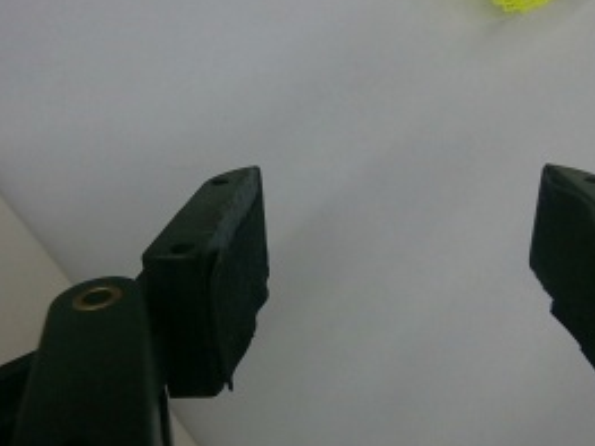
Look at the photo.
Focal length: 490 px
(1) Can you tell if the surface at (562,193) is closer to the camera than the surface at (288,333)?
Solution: Yes.
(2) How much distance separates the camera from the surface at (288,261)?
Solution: 0.220 meters.
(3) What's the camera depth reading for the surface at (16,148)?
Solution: 0.240 meters.
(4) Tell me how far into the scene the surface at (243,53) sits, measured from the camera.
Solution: 0.242 meters.
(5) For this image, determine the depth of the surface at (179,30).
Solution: 0.247 meters.
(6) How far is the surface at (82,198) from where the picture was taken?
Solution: 0.233 meters.
